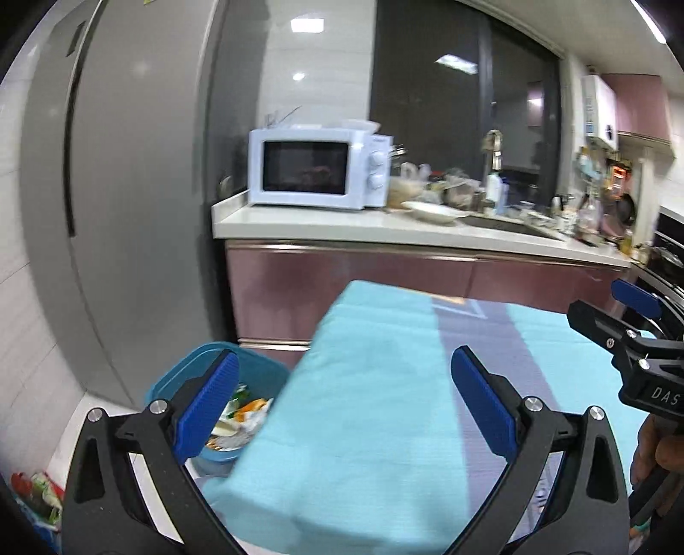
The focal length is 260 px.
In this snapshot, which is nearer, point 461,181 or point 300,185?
point 300,185

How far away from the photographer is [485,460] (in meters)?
0.198

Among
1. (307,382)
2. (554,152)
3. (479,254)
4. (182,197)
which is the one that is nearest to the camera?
(307,382)

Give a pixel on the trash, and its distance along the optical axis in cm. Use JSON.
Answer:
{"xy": [239, 416], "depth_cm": 40.2}

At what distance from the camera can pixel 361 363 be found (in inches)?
13.37

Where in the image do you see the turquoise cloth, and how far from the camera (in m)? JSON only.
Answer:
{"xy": [363, 427], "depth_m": 0.246}

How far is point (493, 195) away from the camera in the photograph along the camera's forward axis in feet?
3.834

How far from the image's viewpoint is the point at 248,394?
0.431 meters

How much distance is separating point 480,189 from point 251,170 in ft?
3.467

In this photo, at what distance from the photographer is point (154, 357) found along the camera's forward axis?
0.671m

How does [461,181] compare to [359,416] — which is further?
[461,181]

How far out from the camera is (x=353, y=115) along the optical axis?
40.88 inches

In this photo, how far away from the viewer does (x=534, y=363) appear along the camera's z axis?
13.16 inches

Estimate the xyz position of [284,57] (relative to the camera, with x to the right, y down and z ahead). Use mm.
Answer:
(-274, -995, 866)

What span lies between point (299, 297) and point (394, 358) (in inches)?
17.02

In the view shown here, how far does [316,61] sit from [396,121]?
20.05 inches

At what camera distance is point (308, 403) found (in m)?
0.271

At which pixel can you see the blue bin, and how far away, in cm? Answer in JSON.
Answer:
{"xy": [170, 386], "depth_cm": 33.4}

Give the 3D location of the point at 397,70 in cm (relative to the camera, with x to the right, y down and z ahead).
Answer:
(27.7, -107.4, 104.2)

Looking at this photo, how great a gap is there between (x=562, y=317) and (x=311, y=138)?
2.764 feet
